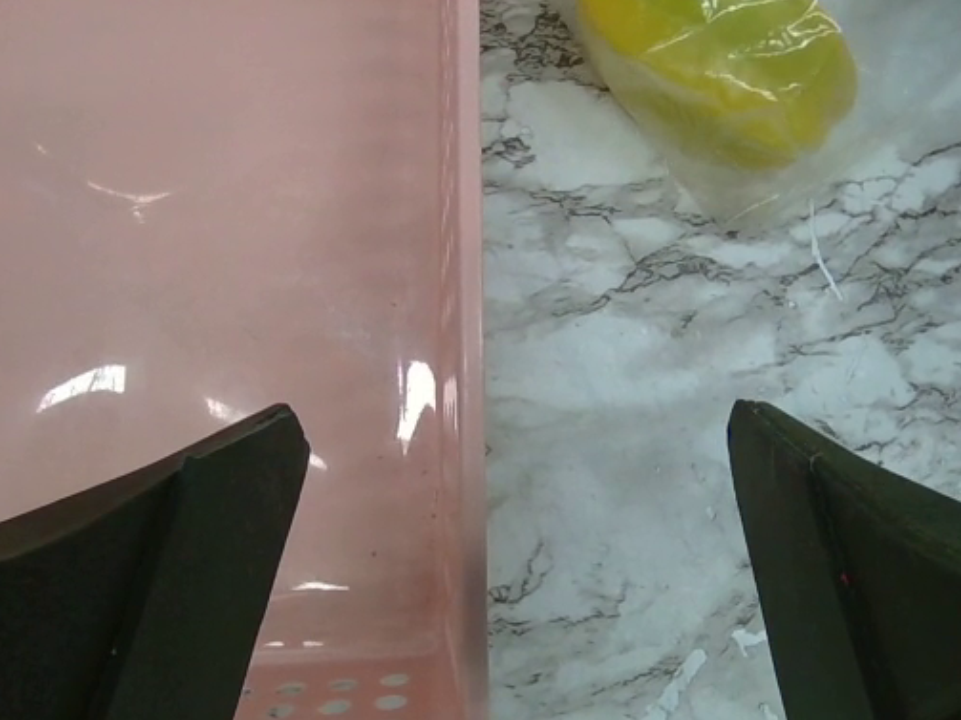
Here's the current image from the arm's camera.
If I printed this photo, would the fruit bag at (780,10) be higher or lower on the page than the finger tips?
In the photo, the fruit bag at (780,10) appears higher than the finger tips.
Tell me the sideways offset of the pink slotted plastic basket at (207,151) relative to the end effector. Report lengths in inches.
Just about 4.2 inches to the left.
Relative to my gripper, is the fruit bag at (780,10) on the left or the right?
Easy: right.
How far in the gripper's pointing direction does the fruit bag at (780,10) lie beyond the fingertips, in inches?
It's 5.4 inches.
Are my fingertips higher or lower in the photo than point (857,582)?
The fingertips are higher in the photo.
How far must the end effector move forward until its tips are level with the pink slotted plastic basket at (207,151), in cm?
Close to 12.6 centimetres.
